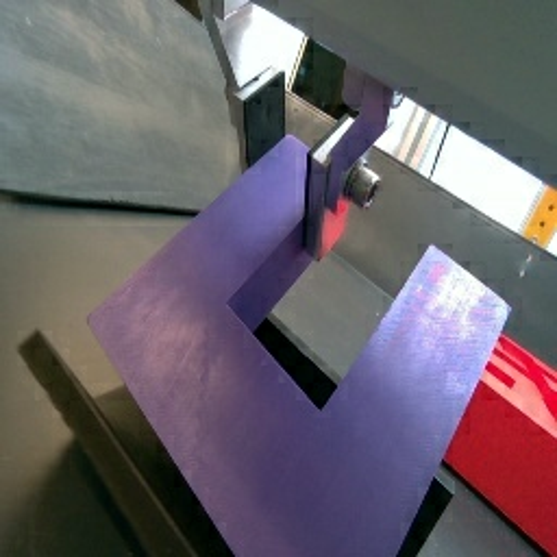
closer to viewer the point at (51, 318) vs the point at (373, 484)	The point at (373, 484).
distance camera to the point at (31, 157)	22.8 cm.
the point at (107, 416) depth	12.8 cm.
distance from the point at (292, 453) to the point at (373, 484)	3.1 cm.
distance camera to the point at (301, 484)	12.6 cm.
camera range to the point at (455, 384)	14.3 cm.
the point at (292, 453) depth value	13.1 cm.
